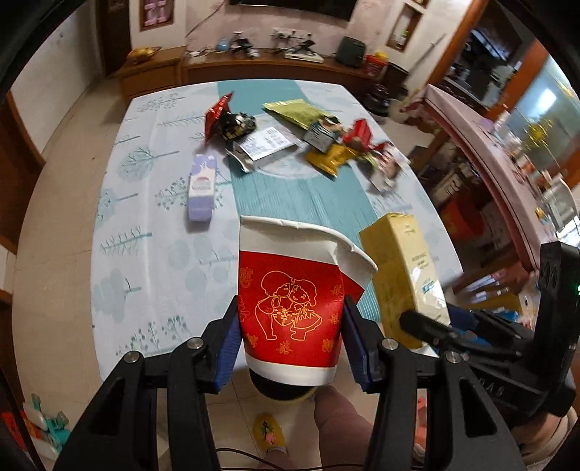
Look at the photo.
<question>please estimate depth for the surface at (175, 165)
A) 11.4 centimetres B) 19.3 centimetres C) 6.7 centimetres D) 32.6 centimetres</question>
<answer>D</answer>
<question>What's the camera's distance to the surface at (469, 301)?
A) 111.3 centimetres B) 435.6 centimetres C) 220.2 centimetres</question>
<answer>A</answer>
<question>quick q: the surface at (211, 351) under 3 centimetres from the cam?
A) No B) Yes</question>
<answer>A</answer>
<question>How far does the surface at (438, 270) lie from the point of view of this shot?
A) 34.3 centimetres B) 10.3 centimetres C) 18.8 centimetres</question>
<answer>A</answer>
